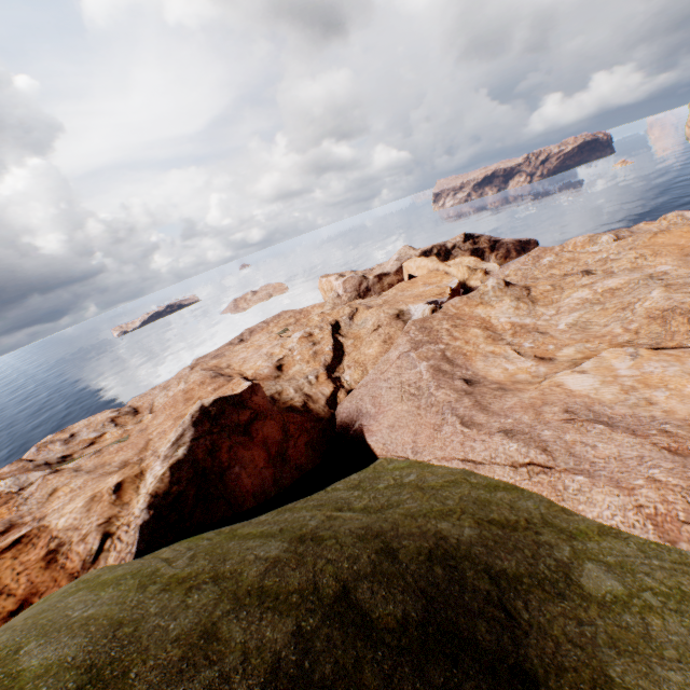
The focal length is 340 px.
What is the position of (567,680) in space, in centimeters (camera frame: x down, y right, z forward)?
(812, 538, 834)

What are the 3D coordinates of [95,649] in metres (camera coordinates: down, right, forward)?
(6.35, -5.20, 7.19)

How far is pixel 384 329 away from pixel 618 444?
27465 mm

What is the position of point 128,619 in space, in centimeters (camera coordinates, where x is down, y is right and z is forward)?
(643, -507, 809)

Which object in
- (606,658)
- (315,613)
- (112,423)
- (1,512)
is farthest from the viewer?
(112,423)

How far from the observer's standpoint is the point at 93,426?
38.6 metres

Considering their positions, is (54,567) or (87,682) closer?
(87,682)

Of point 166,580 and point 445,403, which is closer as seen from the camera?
point 166,580

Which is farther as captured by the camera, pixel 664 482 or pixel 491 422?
pixel 491 422

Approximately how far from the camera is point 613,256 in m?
37.6

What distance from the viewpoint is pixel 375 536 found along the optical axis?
499 inches

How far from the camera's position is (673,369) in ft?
65.5

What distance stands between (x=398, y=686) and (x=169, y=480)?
1257 cm

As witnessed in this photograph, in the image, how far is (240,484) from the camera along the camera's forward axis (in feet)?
62.1

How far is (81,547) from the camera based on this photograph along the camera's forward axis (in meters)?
13.8

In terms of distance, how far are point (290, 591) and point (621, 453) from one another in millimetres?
15633

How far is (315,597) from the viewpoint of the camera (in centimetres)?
900

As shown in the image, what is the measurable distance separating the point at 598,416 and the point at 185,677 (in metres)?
20.4

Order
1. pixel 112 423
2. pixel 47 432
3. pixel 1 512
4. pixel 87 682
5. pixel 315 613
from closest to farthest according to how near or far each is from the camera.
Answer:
pixel 87 682 < pixel 315 613 < pixel 1 512 < pixel 112 423 < pixel 47 432

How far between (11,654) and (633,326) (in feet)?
113

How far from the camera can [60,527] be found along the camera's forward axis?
1482cm

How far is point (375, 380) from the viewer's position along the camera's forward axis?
33.8m

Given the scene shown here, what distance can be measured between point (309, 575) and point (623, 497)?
42.9ft
